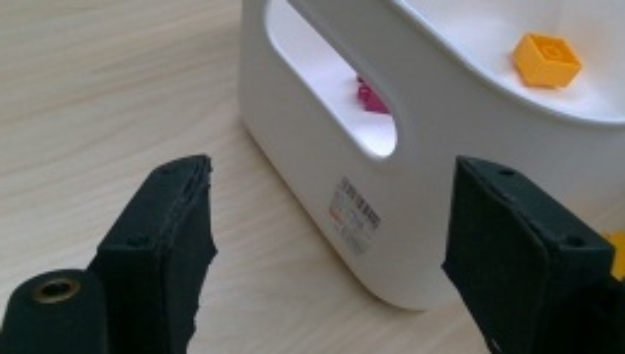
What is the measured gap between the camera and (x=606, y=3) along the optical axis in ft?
1.146

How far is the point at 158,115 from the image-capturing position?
0.302 m

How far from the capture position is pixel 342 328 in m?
0.246

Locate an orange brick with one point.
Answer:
(548, 59)

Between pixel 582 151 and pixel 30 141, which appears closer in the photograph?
pixel 582 151

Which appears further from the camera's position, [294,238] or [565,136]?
[294,238]

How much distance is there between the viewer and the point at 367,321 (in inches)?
9.86

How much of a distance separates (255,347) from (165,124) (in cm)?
13.8

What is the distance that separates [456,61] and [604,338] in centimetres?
8.9

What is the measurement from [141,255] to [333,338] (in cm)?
18.6

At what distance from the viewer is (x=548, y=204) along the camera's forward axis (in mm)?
85

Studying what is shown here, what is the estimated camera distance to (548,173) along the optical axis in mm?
151

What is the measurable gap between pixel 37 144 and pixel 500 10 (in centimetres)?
32.9

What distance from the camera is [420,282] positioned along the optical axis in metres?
0.222

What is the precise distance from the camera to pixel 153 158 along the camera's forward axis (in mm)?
284

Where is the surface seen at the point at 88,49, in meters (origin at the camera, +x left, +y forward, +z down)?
(0.142, 0.324, -0.080)

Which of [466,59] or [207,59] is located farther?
[207,59]

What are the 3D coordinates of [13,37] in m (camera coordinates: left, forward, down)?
(0.188, 0.320, -0.088)
